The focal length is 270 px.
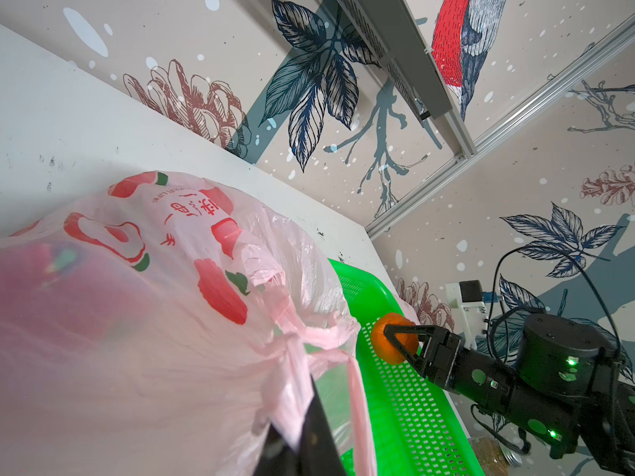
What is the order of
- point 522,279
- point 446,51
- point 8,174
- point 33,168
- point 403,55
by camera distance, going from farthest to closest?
point 522,279 > point 446,51 > point 403,55 > point 33,168 > point 8,174

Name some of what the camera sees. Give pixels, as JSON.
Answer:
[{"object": "blurred magenta mass", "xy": [20, 296]}]

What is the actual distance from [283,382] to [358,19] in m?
0.444

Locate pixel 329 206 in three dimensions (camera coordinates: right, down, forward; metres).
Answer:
(0.037, -0.099, 0.907)

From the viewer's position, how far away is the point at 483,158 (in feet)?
2.920

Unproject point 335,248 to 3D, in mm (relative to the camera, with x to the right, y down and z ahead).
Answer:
(46, 27, 738)

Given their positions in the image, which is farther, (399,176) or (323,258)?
(399,176)

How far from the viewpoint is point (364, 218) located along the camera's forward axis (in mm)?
1022

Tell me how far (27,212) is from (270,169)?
51.4 cm

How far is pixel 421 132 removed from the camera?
80.1 cm

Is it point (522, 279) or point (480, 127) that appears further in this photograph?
point (480, 127)

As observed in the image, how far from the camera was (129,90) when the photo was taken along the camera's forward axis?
17.85 inches

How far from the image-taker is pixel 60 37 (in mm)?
372

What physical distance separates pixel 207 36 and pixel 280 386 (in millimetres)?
551

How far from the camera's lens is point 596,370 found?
0.280m

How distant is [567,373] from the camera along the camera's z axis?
280mm

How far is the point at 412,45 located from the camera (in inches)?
16.24

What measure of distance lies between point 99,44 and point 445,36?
678 millimetres
